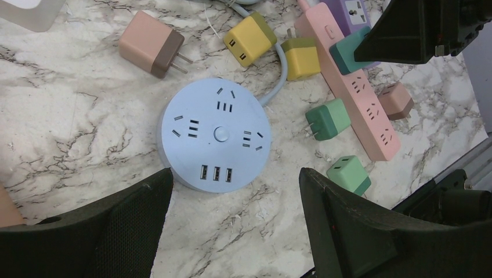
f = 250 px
Q: On a mirror-reversed display of this view, which side of the pink power strip would the round blue socket hub show up on, left or right?
A: Right
Q: If the round blue socket hub got shoved toward the pink power strip, would it move to the right from the camera's view?
A: Yes
Q: Moving straight at a fixed speed, which of the brown-pink plug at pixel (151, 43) or the pink power strip would take the camera fewer seconds to touch?
A: The brown-pink plug
Q: Suppose a depth-based mist overlay is applied to the picture. Which of the brown-pink plug or the pink power strip would be hidden less by the mist?
A: The brown-pink plug
Q: Sweeping right in the camera image, does the gripper travel toward or away from the brown-pink plug?
A: Away from
